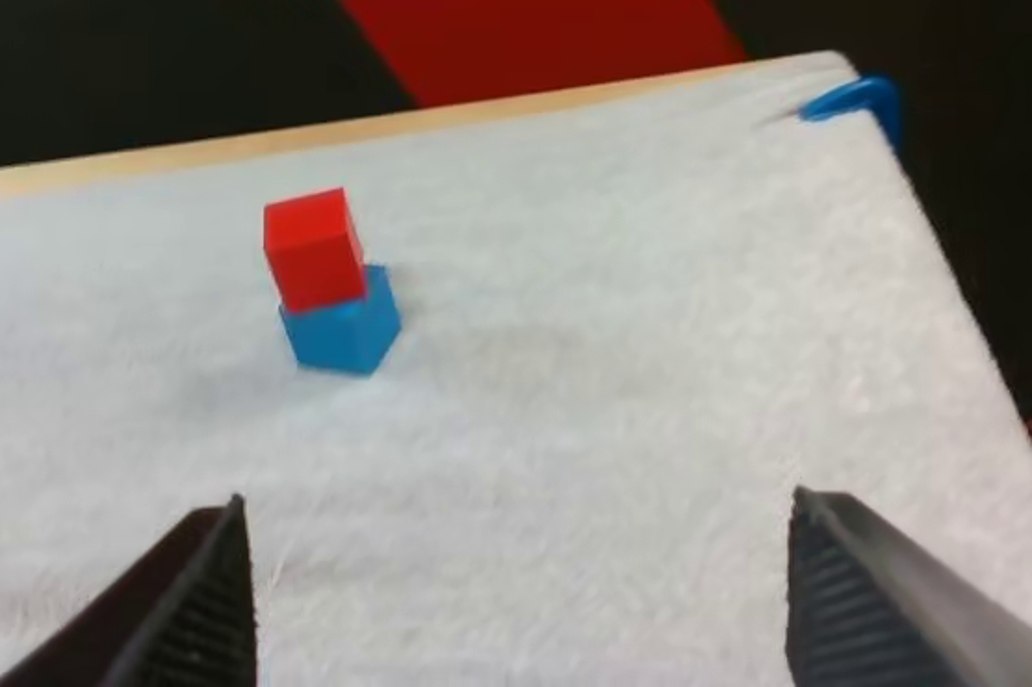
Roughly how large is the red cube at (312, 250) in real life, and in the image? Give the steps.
Actual size ≈ 5.1 cm
Endpoints: (301, 198), (325, 305)
Apparent size = √((325 − 301)² + (305 − 198)²) = 110 px
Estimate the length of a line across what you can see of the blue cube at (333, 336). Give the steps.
Actual size ≈ 5.4 cm
Endpoints: (296, 354), (397, 306)
Apparent size = √((397 − 296)² + (354 − 306)²) = 112 px
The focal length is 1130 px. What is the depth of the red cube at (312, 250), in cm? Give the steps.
Distance = focal length × actual size ÷ apparent size = 1130 × 5.1 ÷ 110 = 52.4 cm
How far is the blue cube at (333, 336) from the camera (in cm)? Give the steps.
Distance = focal length × actual size ÷ apparent size = 1130 × 5.4 ÷ 112 = 54.5 cm
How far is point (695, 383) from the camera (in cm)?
49.5
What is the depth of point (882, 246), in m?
0.549
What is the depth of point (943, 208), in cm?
112.2
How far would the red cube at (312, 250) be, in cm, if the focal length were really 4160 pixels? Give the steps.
Distance = focal length × actual size ÷ apparent size = 4160 × 5.1 ÷ 110 = 192.9 cm
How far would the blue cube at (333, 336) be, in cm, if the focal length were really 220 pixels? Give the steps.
Distance = focal length × actual size ÷ apparent size = 220 × 5.4 ÷ 112 = 10.6 cm
